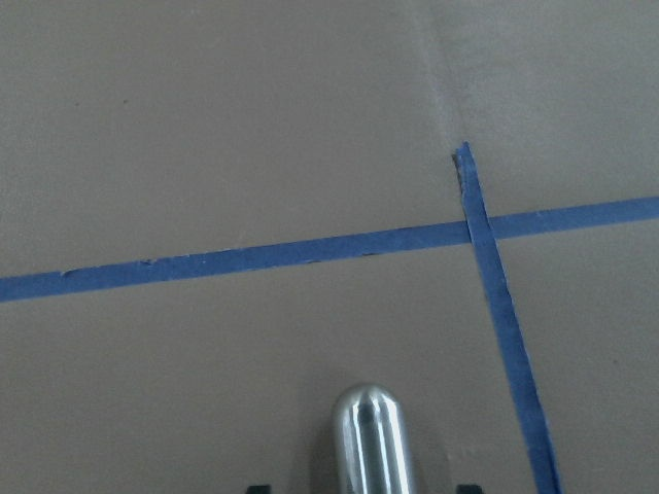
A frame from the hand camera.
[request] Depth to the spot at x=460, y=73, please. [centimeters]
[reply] 22.6 cm
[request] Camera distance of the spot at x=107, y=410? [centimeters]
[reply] 17.3 cm
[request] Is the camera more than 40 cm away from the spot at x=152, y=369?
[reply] nope
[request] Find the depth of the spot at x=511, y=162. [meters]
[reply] 0.211 m
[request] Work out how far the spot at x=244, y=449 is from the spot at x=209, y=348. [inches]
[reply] 1.5 in
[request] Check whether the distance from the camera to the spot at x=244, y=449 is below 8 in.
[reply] yep
